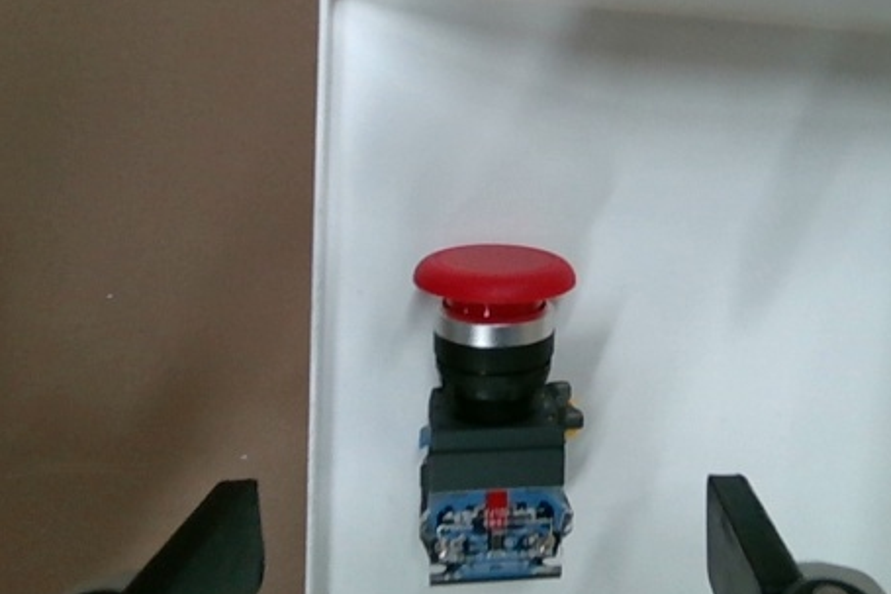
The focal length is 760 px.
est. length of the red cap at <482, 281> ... 41 mm
